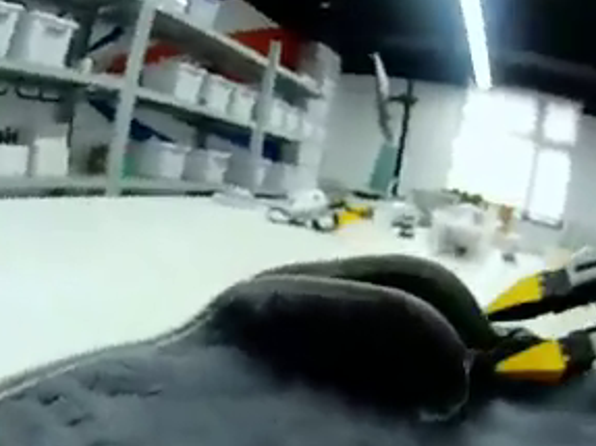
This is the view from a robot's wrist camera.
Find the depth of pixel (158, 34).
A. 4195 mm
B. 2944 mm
B.
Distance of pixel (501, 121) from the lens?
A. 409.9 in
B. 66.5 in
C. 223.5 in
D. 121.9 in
C.
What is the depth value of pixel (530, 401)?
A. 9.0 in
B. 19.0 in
A.
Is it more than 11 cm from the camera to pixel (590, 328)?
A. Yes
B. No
A.
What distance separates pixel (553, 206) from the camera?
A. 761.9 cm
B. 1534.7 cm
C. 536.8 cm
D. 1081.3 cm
C.
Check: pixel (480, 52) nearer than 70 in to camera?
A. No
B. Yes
A.
